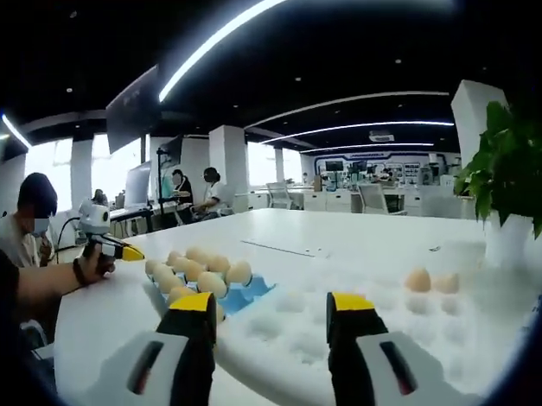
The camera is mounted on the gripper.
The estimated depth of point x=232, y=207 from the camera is 2.409m.
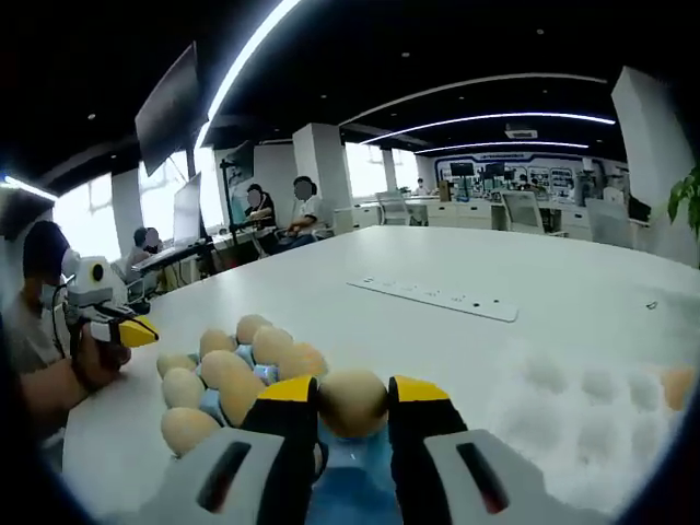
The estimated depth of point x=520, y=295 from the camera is 0.271m.
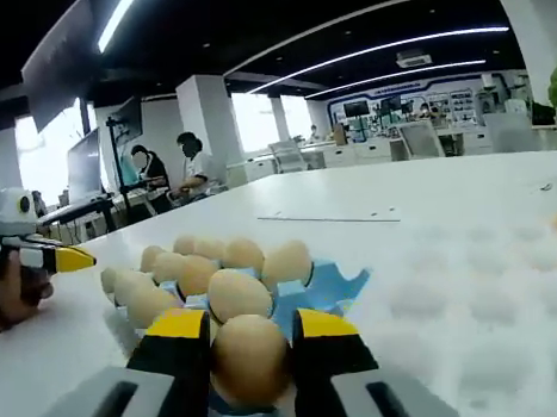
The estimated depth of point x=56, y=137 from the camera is 2.866m.
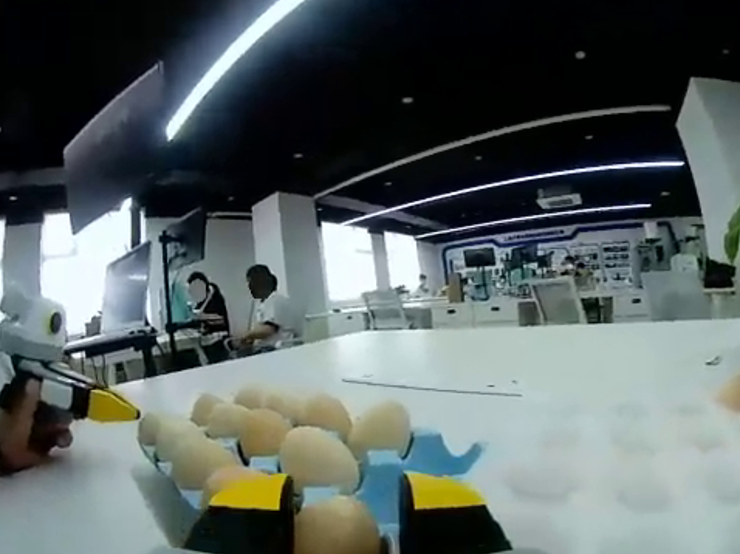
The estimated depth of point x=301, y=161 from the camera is 3.677m.
